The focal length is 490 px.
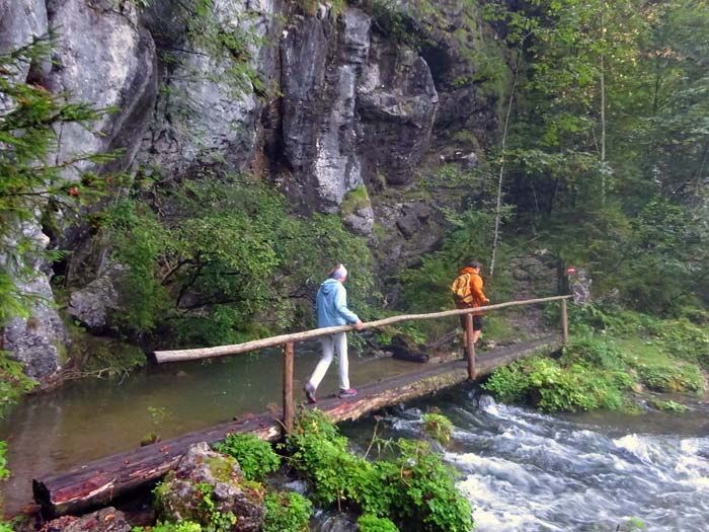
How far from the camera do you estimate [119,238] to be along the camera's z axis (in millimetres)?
8977

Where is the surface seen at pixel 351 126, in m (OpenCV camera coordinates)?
(-0.09, -4.73, 16.66)

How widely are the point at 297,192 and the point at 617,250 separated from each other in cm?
995

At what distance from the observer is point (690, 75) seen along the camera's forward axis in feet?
49.8

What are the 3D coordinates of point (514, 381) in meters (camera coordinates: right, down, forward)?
(3.21, 2.33, 9.92)

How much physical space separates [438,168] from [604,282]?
7535 mm

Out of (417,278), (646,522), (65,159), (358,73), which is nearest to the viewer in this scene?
(646,522)

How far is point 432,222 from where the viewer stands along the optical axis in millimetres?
18562

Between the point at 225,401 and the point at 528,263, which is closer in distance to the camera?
the point at 225,401

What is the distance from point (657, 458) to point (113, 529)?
729 cm

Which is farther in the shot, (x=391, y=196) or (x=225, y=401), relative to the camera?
(x=391, y=196)

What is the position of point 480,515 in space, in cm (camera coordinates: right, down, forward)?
(139, 275, 544)

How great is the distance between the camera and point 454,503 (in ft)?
16.0

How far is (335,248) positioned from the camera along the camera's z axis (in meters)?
11.0

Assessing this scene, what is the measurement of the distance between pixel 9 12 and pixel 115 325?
5580 millimetres

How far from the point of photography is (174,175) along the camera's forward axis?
11688mm

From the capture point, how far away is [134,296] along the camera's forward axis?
9578mm

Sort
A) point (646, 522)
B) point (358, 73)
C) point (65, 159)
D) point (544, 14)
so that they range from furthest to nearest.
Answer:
point (544, 14)
point (358, 73)
point (65, 159)
point (646, 522)

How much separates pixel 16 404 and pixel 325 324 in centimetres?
464

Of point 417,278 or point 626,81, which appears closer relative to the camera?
point 417,278

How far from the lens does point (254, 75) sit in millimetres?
11742

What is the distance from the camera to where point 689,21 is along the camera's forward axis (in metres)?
15.1

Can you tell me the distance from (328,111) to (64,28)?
29.1 ft
